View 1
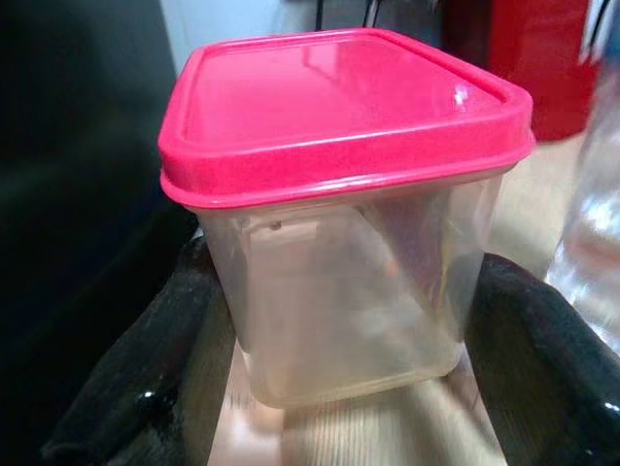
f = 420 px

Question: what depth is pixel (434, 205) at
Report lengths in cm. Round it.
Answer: The depth is 7cm.

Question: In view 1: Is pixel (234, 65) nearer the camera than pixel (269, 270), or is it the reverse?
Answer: The nearer one is pixel (269, 270).

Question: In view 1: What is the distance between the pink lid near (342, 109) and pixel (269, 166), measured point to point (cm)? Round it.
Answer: Around 2cm.

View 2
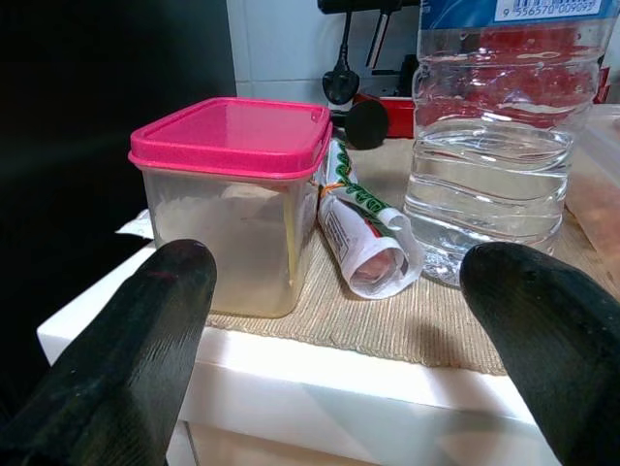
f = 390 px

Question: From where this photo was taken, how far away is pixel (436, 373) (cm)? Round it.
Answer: Around 13cm.

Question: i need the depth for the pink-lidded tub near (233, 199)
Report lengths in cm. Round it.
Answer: 13cm, roughly.

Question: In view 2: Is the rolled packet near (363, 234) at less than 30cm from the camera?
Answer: yes

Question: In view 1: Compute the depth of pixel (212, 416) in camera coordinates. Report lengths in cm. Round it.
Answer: Looks like 8cm.

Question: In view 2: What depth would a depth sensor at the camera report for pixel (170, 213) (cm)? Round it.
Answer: Estimated at 14cm.

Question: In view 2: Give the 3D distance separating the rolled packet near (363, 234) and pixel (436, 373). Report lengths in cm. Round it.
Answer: I'd say 6cm.

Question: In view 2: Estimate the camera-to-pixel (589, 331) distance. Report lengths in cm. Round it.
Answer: About 6cm from the camera.

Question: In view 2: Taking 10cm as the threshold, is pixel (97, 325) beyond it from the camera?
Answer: no

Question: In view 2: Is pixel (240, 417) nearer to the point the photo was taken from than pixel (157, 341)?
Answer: no

